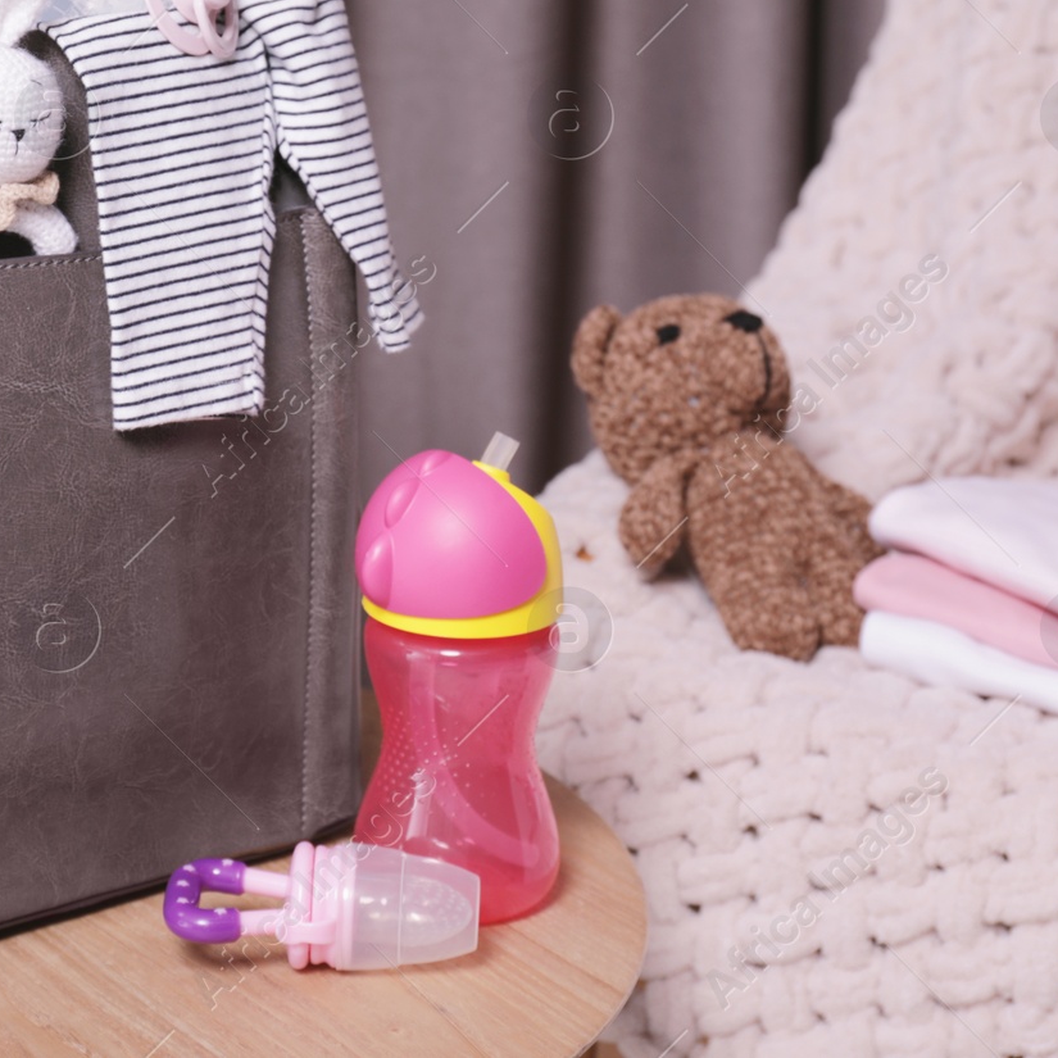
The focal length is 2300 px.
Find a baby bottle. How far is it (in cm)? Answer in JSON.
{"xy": [463, 668], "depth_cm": 85.1}
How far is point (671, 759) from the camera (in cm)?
108.4
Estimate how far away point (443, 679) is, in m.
0.855
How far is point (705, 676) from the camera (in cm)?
111.3
